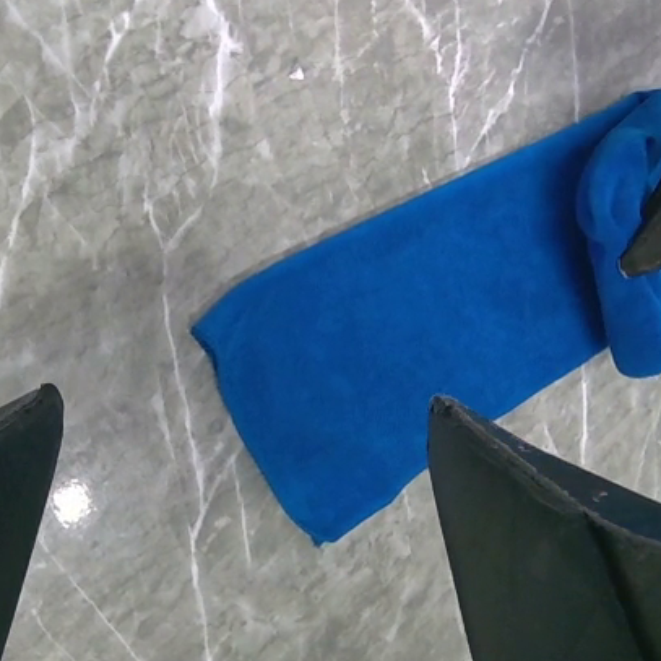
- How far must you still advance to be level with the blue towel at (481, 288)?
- Estimated 19.0 cm.
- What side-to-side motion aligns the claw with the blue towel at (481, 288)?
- Probably 13.5 cm right.
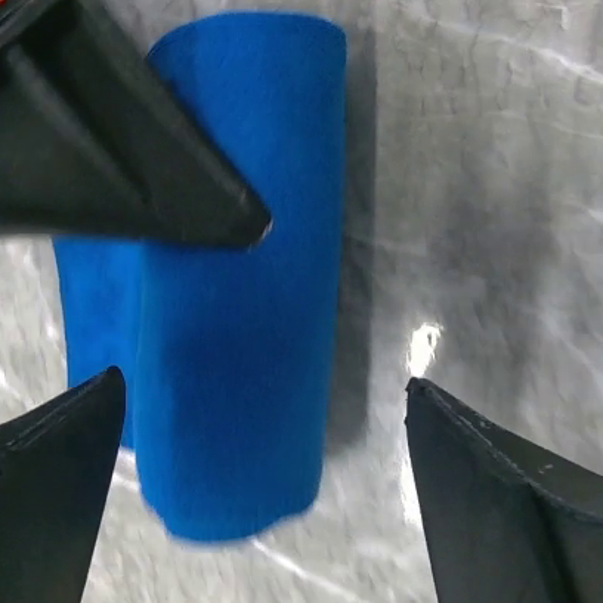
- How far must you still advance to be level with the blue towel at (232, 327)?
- Estimated 2.2 cm.
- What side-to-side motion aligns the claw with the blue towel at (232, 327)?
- Probably 1.0 cm left.
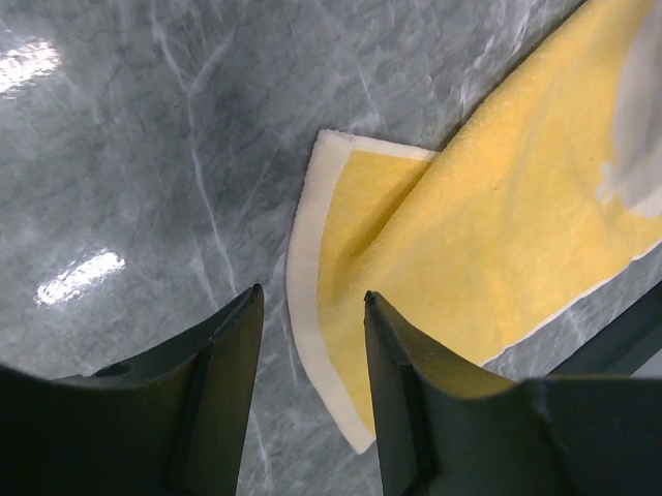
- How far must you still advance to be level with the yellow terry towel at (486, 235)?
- Estimated 9.9 cm.
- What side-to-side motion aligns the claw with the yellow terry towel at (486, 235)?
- Probably 10.9 cm right.
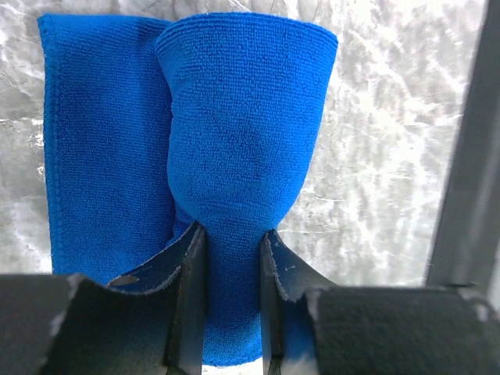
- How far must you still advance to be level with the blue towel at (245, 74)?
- Estimated 1.6 cm.
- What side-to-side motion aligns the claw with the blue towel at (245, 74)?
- Probably 0.5 cm right.
